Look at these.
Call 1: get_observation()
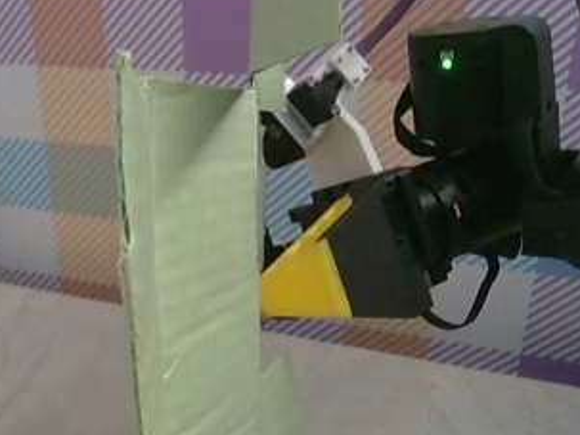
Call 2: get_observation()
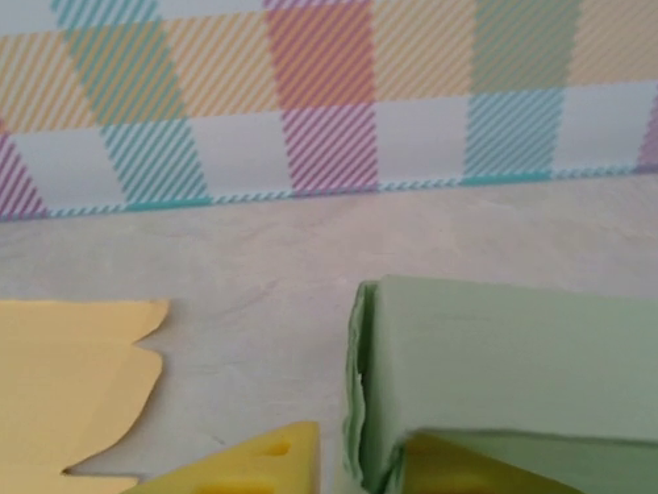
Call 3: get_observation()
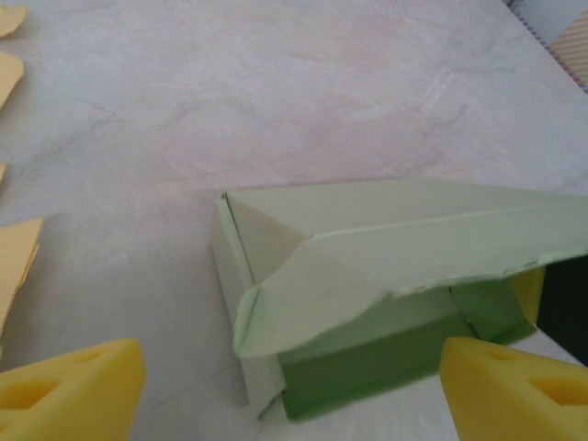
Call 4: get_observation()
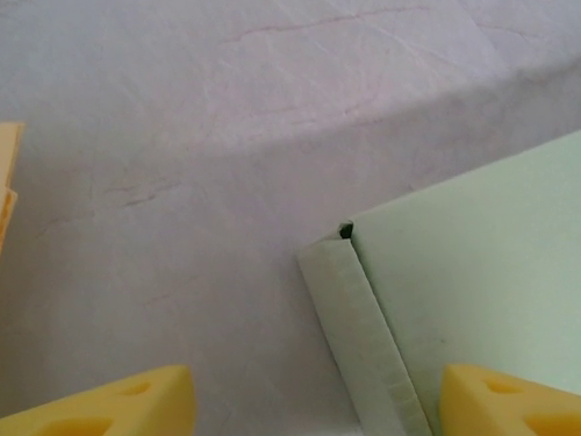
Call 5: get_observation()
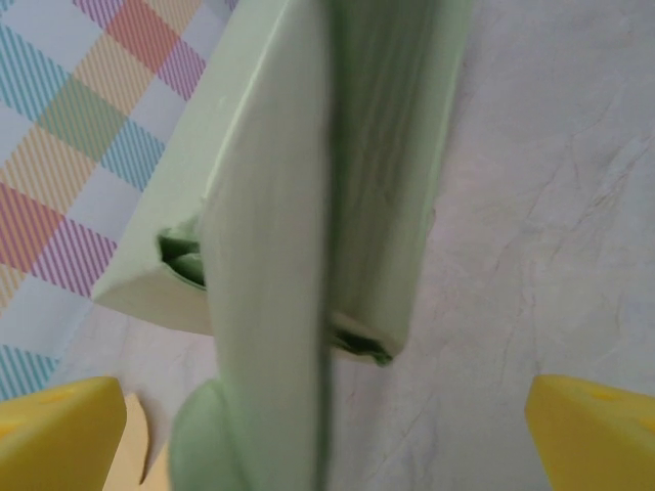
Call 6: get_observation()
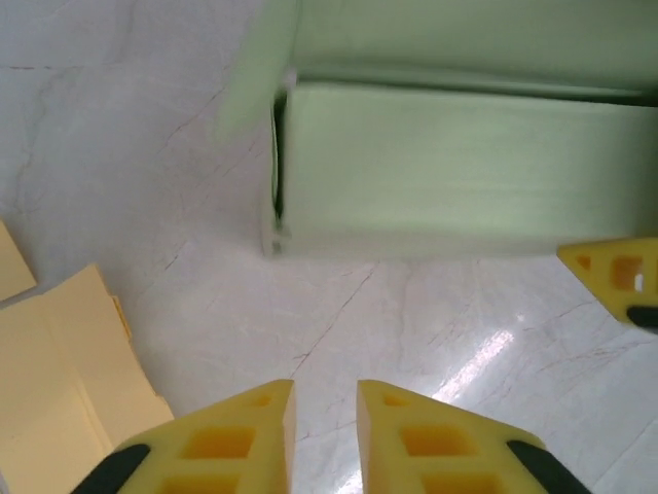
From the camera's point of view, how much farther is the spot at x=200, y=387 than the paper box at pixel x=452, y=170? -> 3.2 inches.
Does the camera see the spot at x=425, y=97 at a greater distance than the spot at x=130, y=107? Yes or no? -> No.
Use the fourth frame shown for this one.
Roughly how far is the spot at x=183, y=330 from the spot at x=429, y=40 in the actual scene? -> 4.8 inches.
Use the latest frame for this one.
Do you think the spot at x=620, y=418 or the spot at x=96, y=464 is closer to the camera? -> The spot at x=96, y=464.
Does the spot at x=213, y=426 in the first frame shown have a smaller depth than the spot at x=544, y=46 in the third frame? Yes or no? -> Yes.
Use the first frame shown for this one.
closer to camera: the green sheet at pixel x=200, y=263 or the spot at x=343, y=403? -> The green sheet at pixel x=200, y=263.
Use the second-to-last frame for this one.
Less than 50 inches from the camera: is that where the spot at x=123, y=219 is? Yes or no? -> Yes.
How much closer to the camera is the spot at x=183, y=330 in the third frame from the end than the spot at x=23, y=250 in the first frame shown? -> 30.7 inches.
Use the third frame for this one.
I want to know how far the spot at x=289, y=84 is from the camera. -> 12.4 inches.
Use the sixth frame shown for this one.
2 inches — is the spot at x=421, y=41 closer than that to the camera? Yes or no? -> No.
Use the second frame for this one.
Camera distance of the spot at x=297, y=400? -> 12.7 inches.
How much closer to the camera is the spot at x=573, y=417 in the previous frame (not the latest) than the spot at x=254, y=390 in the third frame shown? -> 3.5 inches.
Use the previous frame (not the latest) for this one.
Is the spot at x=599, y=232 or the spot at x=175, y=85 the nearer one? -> The spot at x=599, y=232.
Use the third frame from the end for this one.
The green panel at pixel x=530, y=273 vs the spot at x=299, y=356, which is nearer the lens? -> The green panel at pixel x=530, y=273.
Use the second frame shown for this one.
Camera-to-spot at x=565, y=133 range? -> 19.5 inches.
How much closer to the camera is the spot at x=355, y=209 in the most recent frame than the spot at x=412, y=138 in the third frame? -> 8.5 inches.
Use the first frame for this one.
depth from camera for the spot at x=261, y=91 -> 15.1 inches.
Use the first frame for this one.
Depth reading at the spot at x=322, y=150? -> 15.7 inches.
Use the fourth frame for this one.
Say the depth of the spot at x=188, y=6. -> 5.5 inches.
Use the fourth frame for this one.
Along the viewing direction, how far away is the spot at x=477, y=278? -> 3.8 inches.
